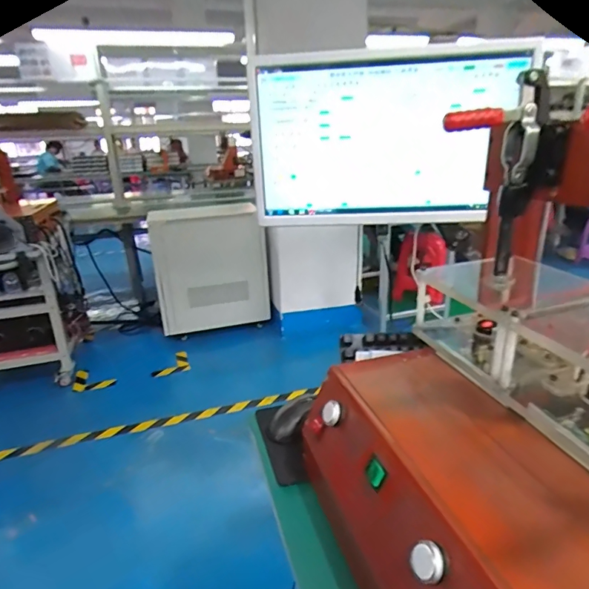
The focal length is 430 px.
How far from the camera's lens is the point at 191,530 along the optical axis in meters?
1.492

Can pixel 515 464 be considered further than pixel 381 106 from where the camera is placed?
No

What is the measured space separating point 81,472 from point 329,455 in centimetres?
153.2

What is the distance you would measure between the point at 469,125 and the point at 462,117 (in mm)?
11

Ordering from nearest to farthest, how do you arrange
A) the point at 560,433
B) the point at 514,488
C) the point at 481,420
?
1. the point at 514,488
2. the point at 560,433
3. the point at 481,420

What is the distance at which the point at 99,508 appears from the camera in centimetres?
152.4

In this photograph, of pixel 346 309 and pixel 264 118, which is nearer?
pixel 264 118

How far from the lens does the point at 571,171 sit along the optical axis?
16.35 inches

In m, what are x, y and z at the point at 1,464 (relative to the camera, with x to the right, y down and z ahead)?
(-1.145, 0.662, 1.691)

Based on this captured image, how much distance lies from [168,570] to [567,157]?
60.66 inches

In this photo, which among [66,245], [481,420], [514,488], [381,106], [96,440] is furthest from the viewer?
[66,245]

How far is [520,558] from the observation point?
1.013ft

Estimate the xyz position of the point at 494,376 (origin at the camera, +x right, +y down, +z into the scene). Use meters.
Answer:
(0.199, 0.082, 0.431)

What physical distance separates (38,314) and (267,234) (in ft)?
4.013

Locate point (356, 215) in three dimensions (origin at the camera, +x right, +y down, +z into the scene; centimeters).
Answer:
(10.4, -13.3, 72.8)

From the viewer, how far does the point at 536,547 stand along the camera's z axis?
314 millimetres

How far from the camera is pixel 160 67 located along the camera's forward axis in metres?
2.282

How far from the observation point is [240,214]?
259.9 centimetres

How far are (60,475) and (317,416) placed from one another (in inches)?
60.58

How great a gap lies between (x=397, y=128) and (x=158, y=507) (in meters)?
1.493

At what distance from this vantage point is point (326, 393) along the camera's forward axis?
543 mm

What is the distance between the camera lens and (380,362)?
572 mm
